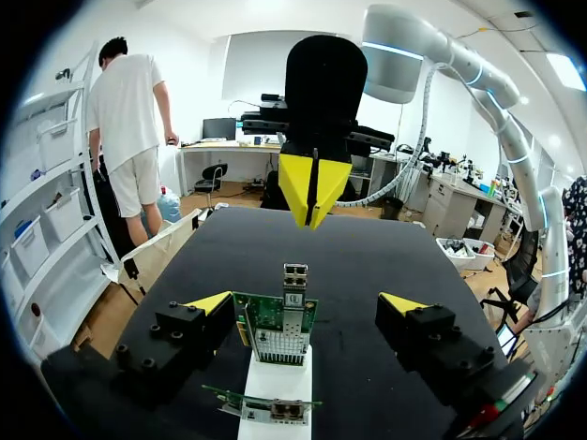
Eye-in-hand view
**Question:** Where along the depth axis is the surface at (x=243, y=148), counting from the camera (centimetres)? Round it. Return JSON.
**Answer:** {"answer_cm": 219}

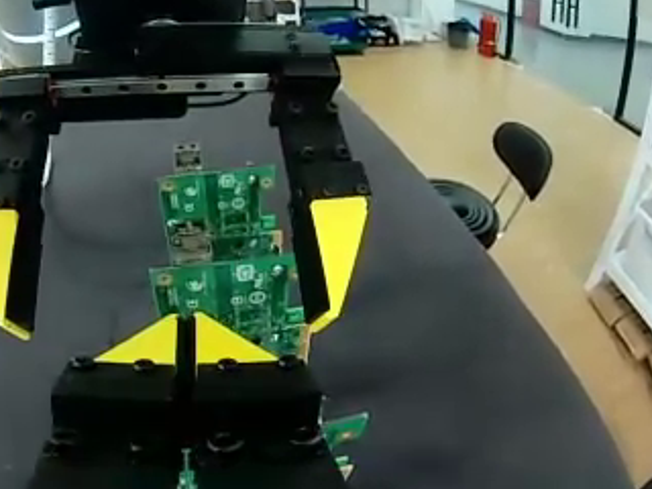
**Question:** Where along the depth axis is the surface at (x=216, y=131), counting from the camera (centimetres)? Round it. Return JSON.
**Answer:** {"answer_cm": 61}

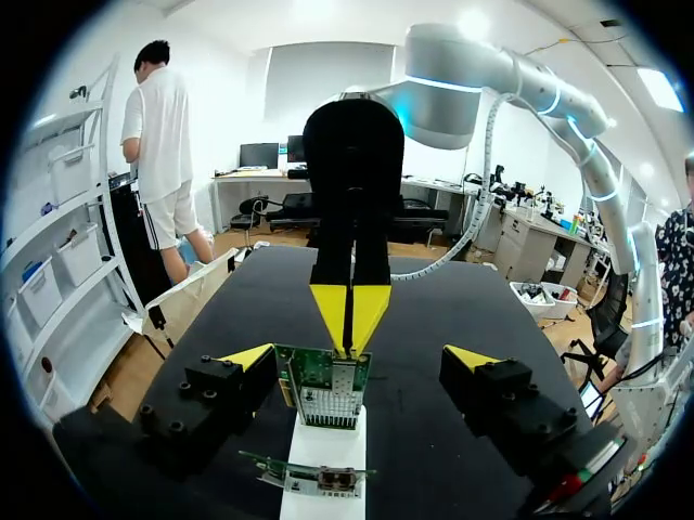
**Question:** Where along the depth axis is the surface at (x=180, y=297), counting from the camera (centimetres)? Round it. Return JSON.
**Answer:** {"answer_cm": 57}

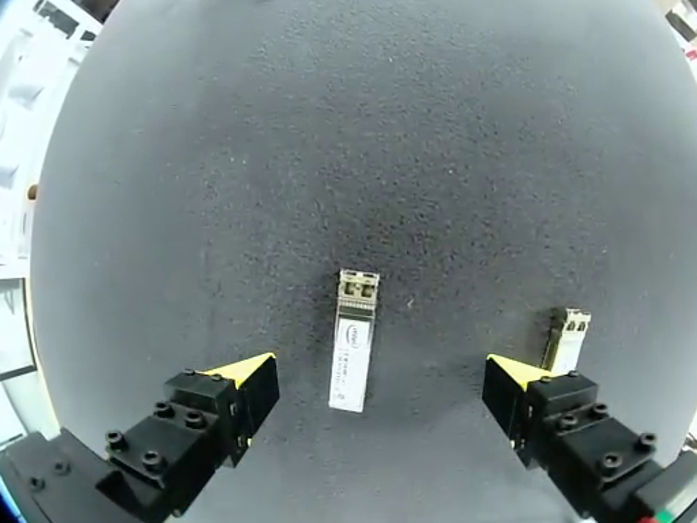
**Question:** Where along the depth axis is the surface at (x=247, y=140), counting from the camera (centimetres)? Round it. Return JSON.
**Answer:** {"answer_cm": 12}

